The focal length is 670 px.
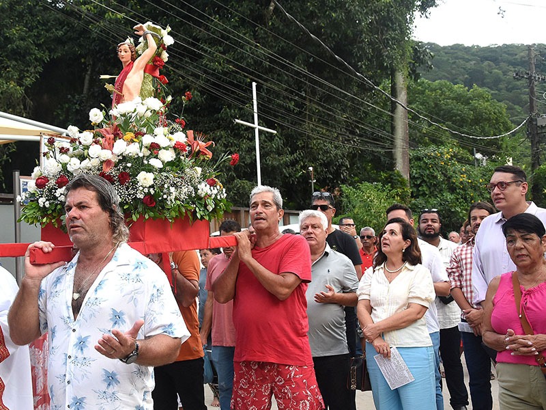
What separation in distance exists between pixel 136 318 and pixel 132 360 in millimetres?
316

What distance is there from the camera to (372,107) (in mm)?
29250

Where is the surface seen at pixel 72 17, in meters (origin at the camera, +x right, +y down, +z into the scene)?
(-6.96, -6.51, 23.34)

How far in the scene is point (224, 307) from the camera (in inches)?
279

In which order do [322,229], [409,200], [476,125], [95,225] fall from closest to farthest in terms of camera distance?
[95,225], [322,229], [409,200], [476,125]

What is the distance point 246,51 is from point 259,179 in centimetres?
489

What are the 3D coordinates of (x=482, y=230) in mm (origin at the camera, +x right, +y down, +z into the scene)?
(1966, 240, 6293)

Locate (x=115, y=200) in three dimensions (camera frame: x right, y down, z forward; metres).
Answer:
(-0.88, -0.02, 3.75)

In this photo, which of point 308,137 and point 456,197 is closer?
point 308,137

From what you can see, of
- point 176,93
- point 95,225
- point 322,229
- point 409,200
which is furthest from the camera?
point 409,200

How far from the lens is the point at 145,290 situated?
356cm

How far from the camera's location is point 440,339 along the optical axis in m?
8.11

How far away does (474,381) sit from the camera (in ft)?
22.9

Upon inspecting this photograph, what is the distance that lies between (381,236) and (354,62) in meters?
20.3

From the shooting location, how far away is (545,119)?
3412 centimetres

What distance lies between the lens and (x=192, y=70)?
75.8ft

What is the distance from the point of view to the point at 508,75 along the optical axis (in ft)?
185

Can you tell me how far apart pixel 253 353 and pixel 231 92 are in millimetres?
18951

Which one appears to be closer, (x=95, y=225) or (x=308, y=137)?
(x=95, y=225)

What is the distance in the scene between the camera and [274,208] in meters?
5.54

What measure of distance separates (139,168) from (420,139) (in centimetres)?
4040

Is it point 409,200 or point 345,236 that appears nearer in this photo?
point 345,236

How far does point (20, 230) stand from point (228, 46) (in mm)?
16642
